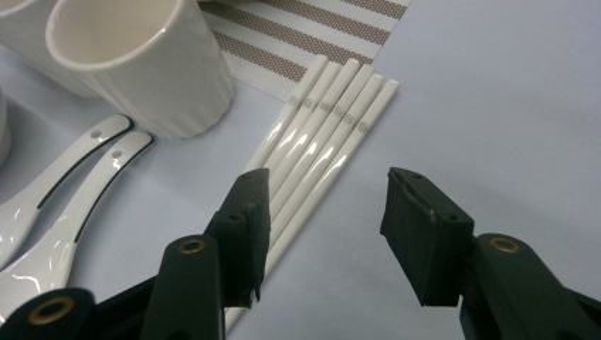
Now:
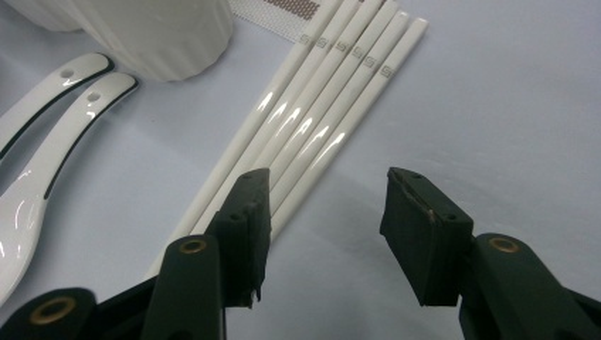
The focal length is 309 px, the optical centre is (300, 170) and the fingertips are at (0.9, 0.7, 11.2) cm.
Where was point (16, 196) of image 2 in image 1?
[52, 239]
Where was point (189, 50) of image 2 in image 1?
[194, 113]
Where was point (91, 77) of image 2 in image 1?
[115, 136]
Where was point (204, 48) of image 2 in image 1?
[208, 111]
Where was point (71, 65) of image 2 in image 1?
[99, 127]
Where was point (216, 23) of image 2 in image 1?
[217, 89]
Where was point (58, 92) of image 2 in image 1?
[88, 150]
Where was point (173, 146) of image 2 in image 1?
[183, 194]
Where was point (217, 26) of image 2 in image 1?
[218, 92]
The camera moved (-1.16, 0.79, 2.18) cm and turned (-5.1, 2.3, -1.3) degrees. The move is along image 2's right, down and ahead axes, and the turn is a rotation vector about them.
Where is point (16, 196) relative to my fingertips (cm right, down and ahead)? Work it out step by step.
Same point in image 1: (52, 239)
Lens distortion: small
Without the rotation = (52, 239) rotated by (5.1, -2.3, 1.3) degrees = (34, 207)
Disparity in x = 34 - 16 = 18 px
Pixels from centre = 34 - 300 = -266 px
Depth = (focal length * move right - pixels from centre * move ahead) / disparity = (309 * (-1.16) - (-266) * 2.18) / 18 = (-358.44 - (-579.88)) / 18 = 221.44 / 18 = 12.3 cm
Right of the camera = (x - centre x) * depth / focal length = (16 - 300) * 12.3 / 309 = -11.3 cm
Down from the camera = (y - centre y) * depth / focal length = (196 - 170) * 12.3 / 309 = 1.0 cm
From the fingertips = (right, down, depth) - fingertips = (-11.3, 1.0, 12.3) - (0.9, 0.7, 11.2) = (-12.2, 0.3, 1.1) cm
Would the fingertips close on that exact spot? no
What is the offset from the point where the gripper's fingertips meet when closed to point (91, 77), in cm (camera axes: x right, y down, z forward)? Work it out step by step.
Same point in image 1: (115, 136)
Lens distortion: small
Without the rotation = (115, 136) rotated by (5.1, -2.3, 1.3) degrees = (96, 102)
Disparity in y = 102 - 77 = 25 px
Pixels from centre = 102 - 170 = -68 px
Depth = (focal length * move down - pixels from centre * move ahead) / disparity = (309 * 0.79 - (-68) * 2.18) / 25 = (244.11 - (-148.24)) / 25 = 392.35 / 25 = 15.7 cm
Right of the camera = (x - centre x) * depth / focal length = (91 - 300) * 15.7 / 309 = -10.6 cm
Down from the camera = (y - centre y) * depth / focal length = (77 - 170) * 15.7 / 309 = -4.7 cm
From the fingertips = (right, down, depth) - fingertips = (-10.6, -4.7, 15.7) - (0.9, 0.7, 11.2) = (-11.5, -5.4, 4.5) cm
Would the fingertips close on that exact spot? no
